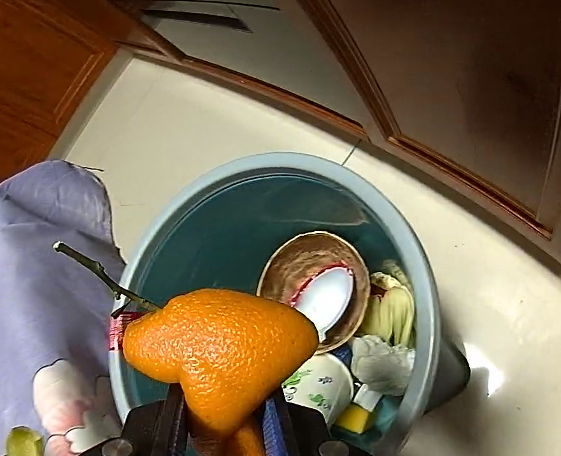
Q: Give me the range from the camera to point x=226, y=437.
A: 9.3 centimetres.
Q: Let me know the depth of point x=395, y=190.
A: 67.9 centimetres.
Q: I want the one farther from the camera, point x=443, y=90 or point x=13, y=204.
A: Point x=13, y=204.
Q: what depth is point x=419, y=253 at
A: 19.2 centimetres.
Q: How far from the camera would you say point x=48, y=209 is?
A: 45.9 centimetres.
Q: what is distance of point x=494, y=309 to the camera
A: 53.4 centimetres.
